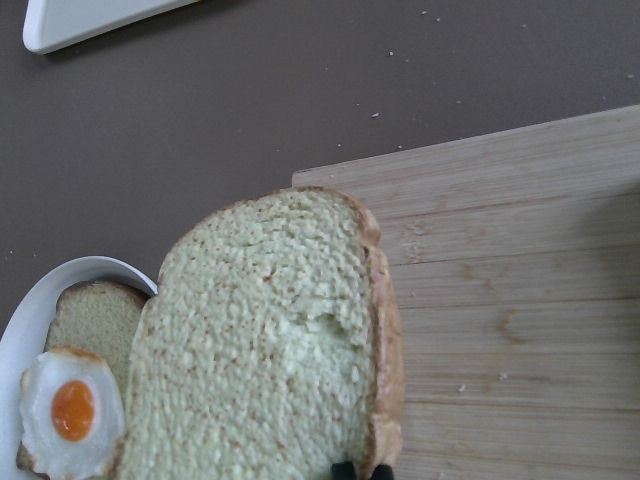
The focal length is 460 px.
* **the point at (x=534, y=293) depth value:** 21cm
* **the point at (x=60, y=246) depth value:** 39cm
* **the point at (x=551, y=428) depth value:** 20cm
